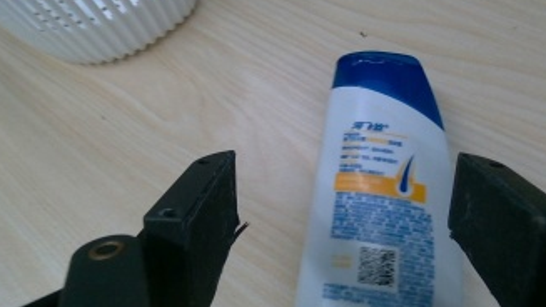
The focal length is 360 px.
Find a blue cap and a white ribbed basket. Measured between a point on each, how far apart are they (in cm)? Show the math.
Blue cap: pixel (386, 72), depth ≈ 16.1 cm
White ribbed basket: pixel (89, 2), depth ≈ 18.9 cm
Difference in the image plane ≈ 15.6 cm
Depth difference = 18.9 - 16.1 = 2.8 cm
Distance = √(difference in the image plane² + depth difference²) = √(15.6² + 2.8²) = 15.8 cm
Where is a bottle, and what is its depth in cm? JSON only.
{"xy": [378, 289], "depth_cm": 12.2}
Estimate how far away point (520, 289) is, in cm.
7.1
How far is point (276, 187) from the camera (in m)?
0.180
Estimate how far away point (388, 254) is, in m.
0.127
